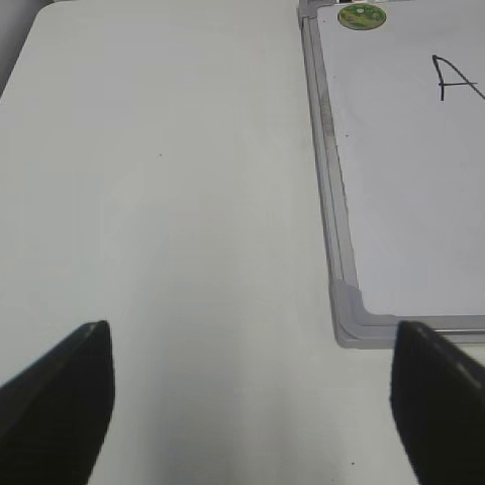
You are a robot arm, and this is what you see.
Input: Which direction, left or right, aligns the end effector with the board at (x=435, y=202)?
Output: Right.
